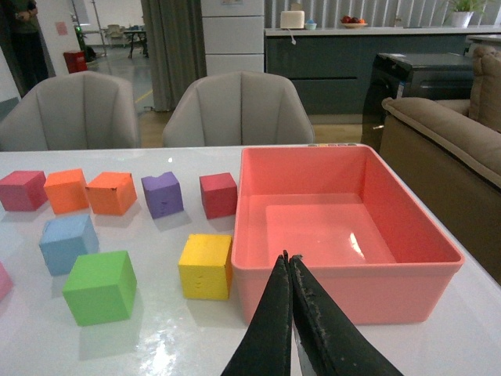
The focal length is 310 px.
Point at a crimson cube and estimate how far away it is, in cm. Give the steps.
Position in the image: (218, 188)
Endpoints: (216, 174), (222, 216)
Apparent size = sqrt((222 - 216)^2 + (216 - 174)^2) = 42 px
Real size ≈ 8.0 cm
Distance = focal length * real size / apparent size = 310 * 8.0 / 42 = 59.0 cm
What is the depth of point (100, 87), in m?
1.029
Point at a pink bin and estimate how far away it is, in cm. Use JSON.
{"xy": [331, 205], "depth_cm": 59.9}
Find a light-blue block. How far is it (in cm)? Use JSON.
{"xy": [68, 238], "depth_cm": 42.8}
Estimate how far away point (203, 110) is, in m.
1.045
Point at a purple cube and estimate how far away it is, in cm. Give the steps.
Position in the image: (162, 189)
Endpoints: (159, 177), (168, 214)
Apparent size = sqrt((168 - 159)^2 + (214 - 177)^2) = 38 px
Real size ≈ 7.1 cm
Distance = focal length * real size / apparent size = 310 * 7.1 / 38 = 57.9 cm
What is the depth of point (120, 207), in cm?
57.9
